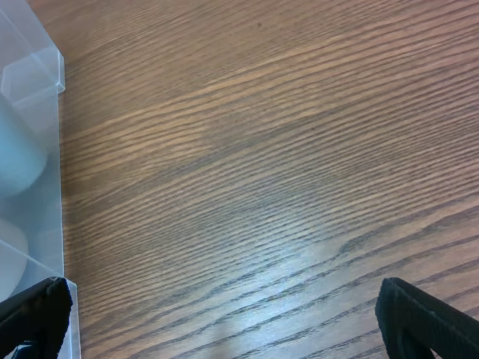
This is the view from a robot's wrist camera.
the light blue cup located at [0, 155] L/R: left
the light blue cup located at [0, 155] depth (from camera): 0.204 m
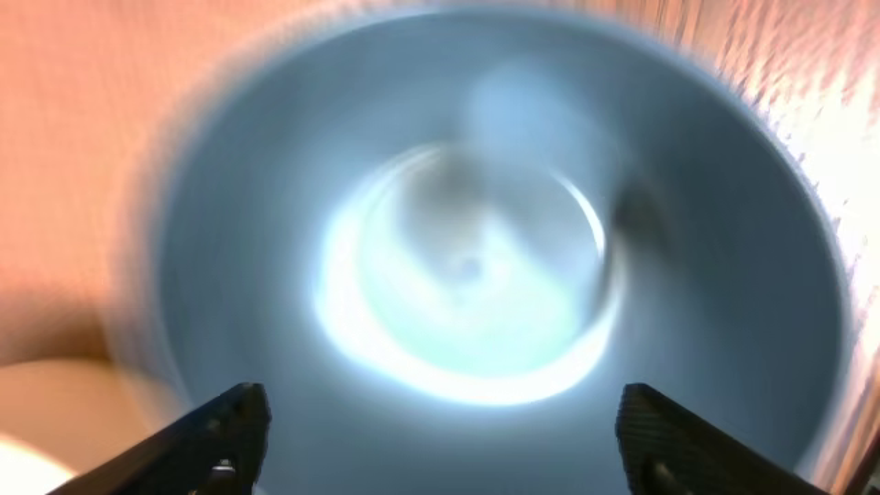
the bowl located at [492, 226] L/R: right
the bowl located at [492, 226] depth (from camera): 0.157 m
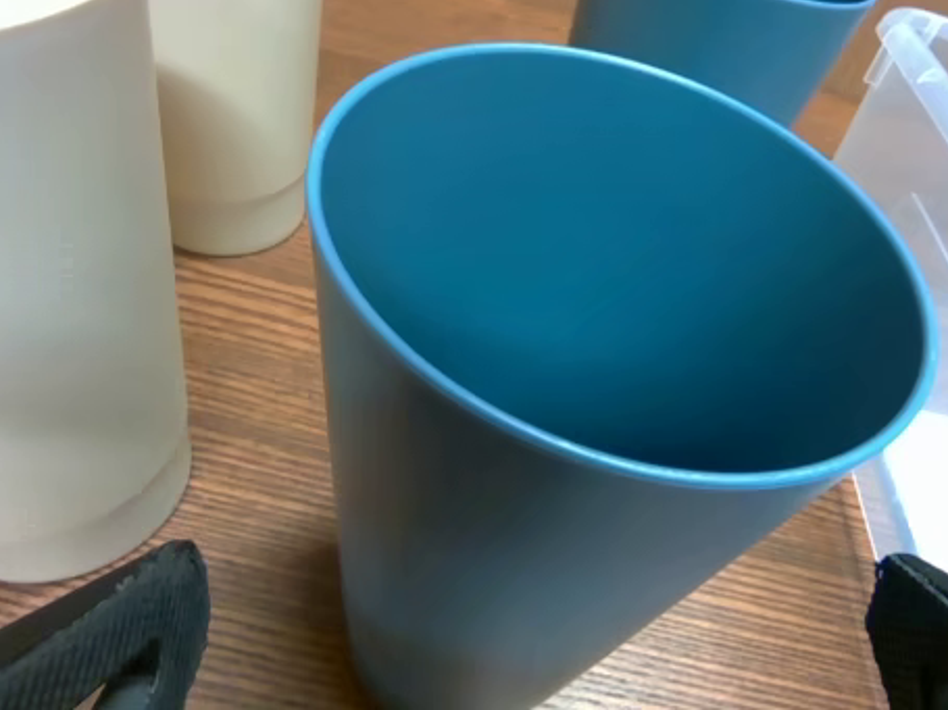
the light blue cup located at [628, 332] L/R: right
the light blue cup located at [628, 332] depth (from camera): 0.158 m
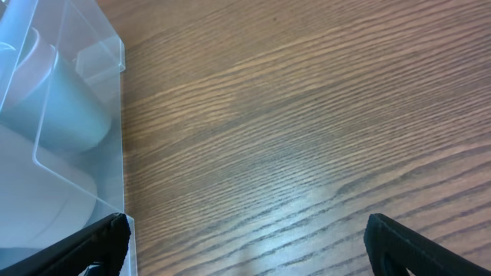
the light blue cup located at [75, 123] L/R: left
the light blue cup located at [75, 123] depth (from camera): 0.204 m
